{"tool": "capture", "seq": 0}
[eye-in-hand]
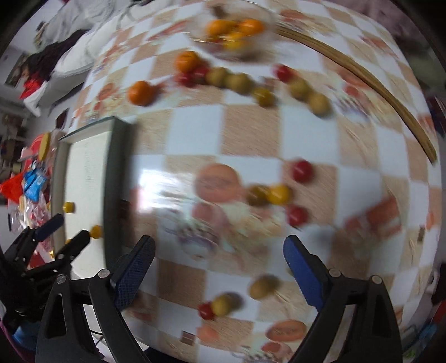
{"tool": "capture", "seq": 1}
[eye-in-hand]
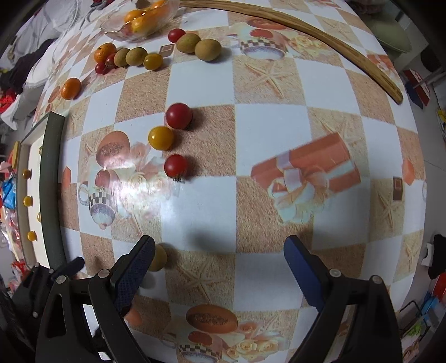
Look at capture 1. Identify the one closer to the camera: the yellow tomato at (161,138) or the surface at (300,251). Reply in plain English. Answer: The surface at (300,251) sits closer.
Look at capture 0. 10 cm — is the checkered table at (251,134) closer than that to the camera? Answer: No
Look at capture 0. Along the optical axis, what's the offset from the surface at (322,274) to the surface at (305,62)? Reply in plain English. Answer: That's about 9.5 cm.
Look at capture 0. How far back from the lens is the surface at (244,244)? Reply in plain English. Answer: Looks like 17.0 cm.
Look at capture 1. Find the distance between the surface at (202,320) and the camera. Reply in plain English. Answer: 13.8 cm.
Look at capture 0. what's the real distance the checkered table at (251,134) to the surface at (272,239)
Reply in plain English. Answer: They're about 11.1 cm apart.
